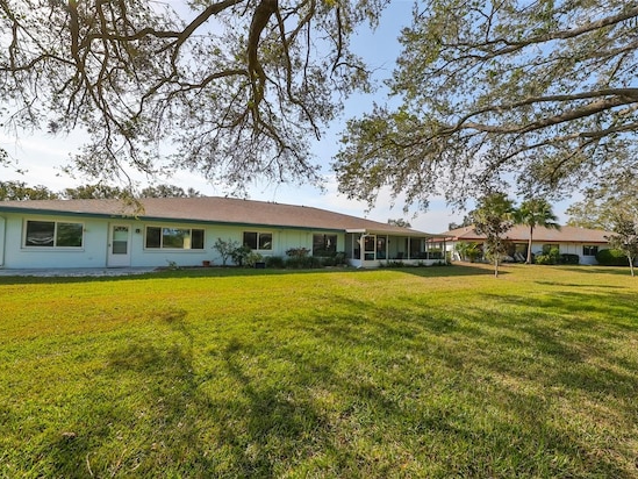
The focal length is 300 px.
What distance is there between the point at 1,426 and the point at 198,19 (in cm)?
543

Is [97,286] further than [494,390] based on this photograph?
Yes

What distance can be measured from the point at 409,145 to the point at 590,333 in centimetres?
489

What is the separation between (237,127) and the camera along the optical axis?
7.39 m

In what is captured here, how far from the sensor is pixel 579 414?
2.61 meters

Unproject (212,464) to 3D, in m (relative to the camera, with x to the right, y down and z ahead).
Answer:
(-0.72, 1.55, 2.11)

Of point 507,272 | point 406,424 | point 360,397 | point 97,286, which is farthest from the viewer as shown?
point 507,272

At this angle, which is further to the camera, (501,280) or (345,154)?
(501,280)

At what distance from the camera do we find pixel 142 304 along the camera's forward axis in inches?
269

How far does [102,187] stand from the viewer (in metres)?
8.30

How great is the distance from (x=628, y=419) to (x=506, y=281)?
37.1 feet

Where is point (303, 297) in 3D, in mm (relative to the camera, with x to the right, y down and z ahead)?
(-360, 1535, 8020)

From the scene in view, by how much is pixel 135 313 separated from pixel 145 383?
3.30 m

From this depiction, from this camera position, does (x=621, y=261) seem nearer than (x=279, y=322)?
No

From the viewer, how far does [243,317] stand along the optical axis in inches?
226

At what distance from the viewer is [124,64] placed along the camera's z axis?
20.5 ft

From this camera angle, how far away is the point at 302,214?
73.1ft

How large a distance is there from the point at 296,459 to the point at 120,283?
9698mm

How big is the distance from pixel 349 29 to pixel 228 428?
7185mm

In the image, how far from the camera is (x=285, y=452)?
2210 millimetres

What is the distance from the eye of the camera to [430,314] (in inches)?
246

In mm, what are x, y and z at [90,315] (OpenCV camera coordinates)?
(-4193, 1409, 5856)

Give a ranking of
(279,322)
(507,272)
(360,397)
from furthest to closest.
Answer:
(507,272)
(279,322)
(360,397)
